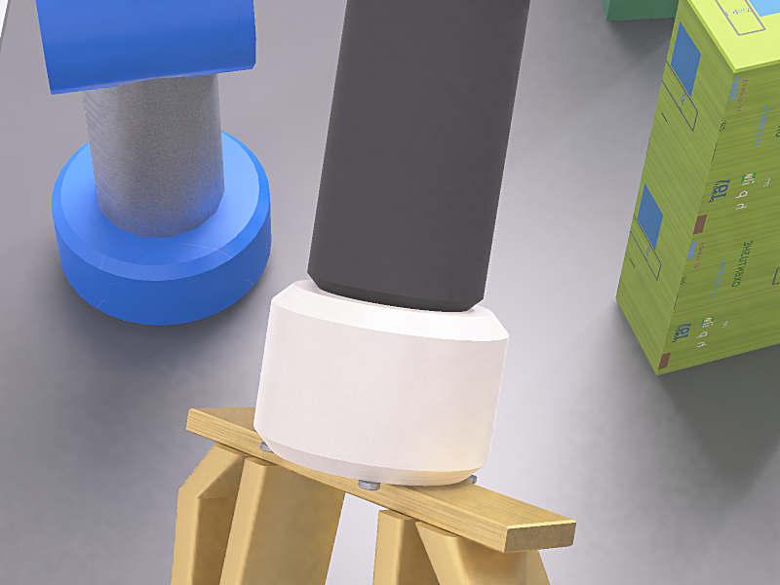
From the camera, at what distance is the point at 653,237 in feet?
2.089

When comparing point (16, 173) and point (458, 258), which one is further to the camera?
point (16, 173)

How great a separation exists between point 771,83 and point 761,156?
3.5 cm

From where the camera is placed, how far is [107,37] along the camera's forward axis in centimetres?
56.6

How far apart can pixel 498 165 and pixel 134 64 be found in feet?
0.717

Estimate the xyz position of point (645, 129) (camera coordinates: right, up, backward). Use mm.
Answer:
(109, 70, -749)

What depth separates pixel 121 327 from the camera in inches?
26.52

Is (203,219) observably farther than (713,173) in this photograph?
Yes

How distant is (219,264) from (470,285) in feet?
0.901

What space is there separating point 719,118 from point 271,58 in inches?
10.44

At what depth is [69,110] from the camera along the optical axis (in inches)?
29.33

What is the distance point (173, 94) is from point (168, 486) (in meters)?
0.141

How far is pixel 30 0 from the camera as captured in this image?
2.583 ft

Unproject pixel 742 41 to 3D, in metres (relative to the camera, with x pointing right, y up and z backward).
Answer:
(0.111, 0.079, -0.550)

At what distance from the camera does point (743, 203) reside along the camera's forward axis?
1.961ft

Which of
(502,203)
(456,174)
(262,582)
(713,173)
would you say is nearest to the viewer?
(456,174)

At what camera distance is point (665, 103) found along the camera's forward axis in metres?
0.599

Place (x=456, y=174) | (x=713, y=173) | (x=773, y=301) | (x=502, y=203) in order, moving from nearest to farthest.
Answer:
(x=456, y=174)
(x=713, y=173)
(x=773, y=301)
(x=502, y=203)

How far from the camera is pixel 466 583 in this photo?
1.209 feet

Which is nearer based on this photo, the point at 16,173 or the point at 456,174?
the point at 456,174

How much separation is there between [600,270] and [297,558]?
0.299 m

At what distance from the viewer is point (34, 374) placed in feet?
2.160

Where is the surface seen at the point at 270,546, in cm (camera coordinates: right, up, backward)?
(-2.9, -6.1, -42.2)
